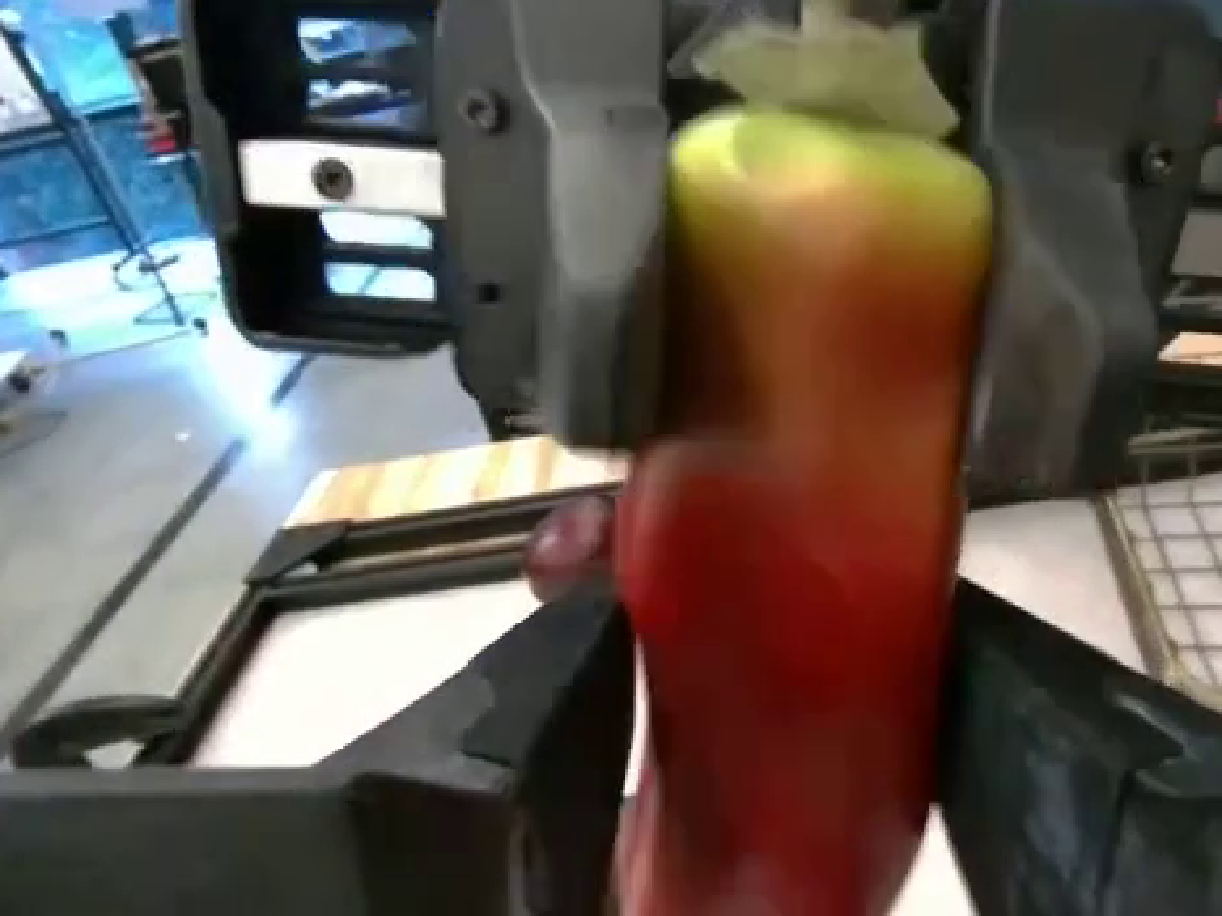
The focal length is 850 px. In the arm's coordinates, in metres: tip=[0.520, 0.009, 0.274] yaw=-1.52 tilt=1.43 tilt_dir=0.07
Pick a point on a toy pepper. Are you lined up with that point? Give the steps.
Toy pepper: at (796, 498)
Spot straight below the gripper: below the image
Error right in the image: about 0.006 m
Error up in the image: about -0.020 m (measured in the arm's xy plane; from this camera angle, the point appears above the landing spot)
Image right, in the arm's axes = (cos(yaw), sin(yaw)) = (cos(-1.52), sin(-1.52)) = (0.051, -0.999)
Image up, in the arm's axes = (-sin(yaw), cos(yaw)) = (0.999, 0.051)
Move = error right * image right + error up * image up = 0.006 * (0.051, -0.999) + (-0.020) * (0.999, 0.051) = (-0.020, -0.007) m
Target = tip + move = (0.520, 0.009) + (-0.020, -0.007) = (0.500, 0.002) m
Length of the move = sqrt((-0.020)^2 + (-0.007)^2) = 0.021 m
Lined up (within 0.02 m)? 0.021 >= 0.02, so no
